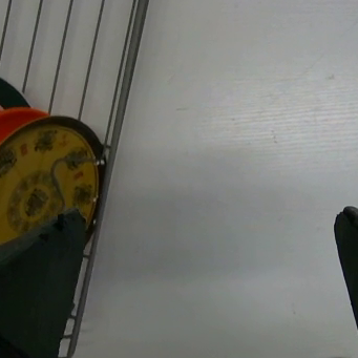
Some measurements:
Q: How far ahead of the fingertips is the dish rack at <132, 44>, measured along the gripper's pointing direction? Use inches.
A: Close to 10.3 inches.
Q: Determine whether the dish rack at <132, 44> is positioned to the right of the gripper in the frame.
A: No
